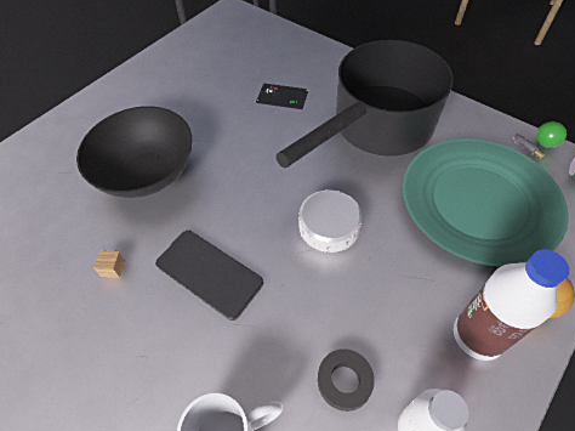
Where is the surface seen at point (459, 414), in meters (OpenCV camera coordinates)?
(0.145, 0.168, 0.383)

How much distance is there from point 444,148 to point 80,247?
56.1 cm

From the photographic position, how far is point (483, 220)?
2.023 ft

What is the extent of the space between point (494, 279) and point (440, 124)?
36.7cm

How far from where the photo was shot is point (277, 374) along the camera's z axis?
51.4 cm

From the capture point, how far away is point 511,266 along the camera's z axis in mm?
425

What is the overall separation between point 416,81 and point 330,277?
0.38 meters

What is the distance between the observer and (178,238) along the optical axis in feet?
1.99

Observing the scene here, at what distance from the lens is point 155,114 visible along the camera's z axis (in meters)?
0.69

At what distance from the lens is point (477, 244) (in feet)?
1.94

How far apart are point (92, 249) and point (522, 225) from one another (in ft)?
1.96

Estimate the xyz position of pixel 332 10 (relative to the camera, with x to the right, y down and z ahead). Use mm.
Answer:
(243, -1104, 2297)

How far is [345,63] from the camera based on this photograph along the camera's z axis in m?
0.69

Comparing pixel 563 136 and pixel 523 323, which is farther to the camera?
pixel 563 136

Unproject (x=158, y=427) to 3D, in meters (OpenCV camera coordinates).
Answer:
(-0.143, 0.233, 0.485)

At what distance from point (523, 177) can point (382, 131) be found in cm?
21.5

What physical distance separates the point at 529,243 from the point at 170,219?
49.3 centimetres

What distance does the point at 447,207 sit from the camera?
630 mm

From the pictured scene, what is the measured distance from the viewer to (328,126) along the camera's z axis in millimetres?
578
